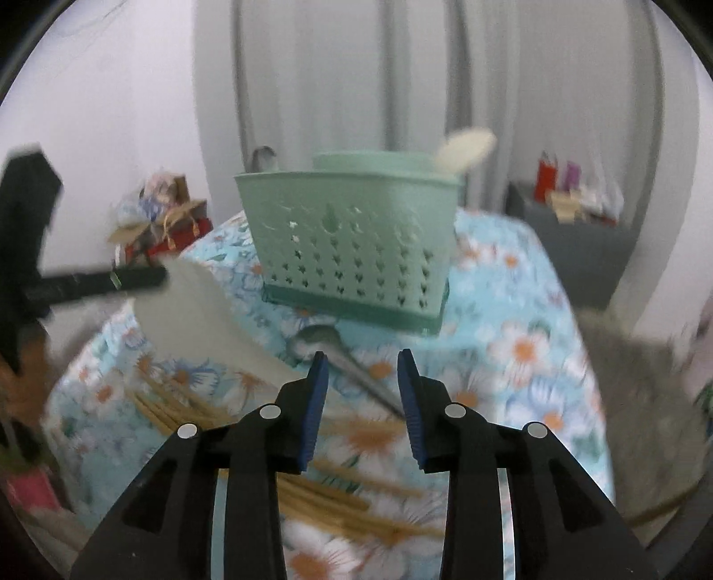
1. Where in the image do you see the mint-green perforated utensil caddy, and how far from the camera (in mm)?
x=356, y=241, 217 millimetres
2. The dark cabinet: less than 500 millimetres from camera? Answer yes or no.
No.
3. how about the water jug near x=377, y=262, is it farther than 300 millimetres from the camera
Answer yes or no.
I can't answer that: there isn't a water jug in the photo.
